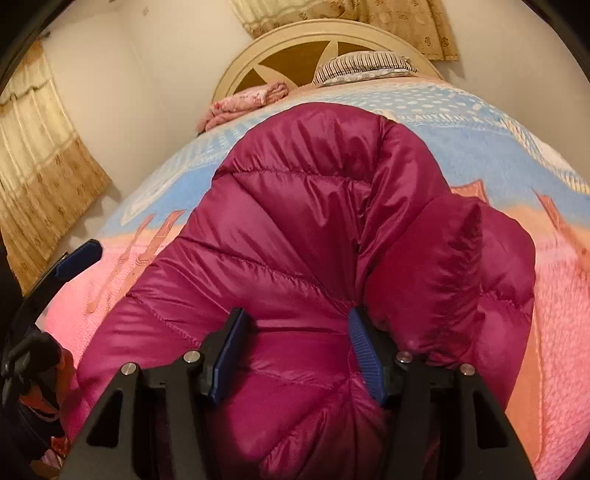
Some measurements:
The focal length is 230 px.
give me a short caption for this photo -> a gripper handles a puffy magenta garment on a colorful bed.
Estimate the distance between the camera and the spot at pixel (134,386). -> About 49 millimetres
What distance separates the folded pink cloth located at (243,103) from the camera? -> About 1058 millimetres
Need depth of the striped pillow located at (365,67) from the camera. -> About 904 millimetres
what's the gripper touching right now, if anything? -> it's touching a shiny magenta quilted puffer garment.
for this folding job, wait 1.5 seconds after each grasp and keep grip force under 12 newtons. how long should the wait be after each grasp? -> the wait should be 1.5 seconds after each grasp.
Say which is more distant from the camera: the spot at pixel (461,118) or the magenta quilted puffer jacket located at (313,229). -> The spot at pixel (461,118)
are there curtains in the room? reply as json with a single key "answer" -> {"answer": "yes"}
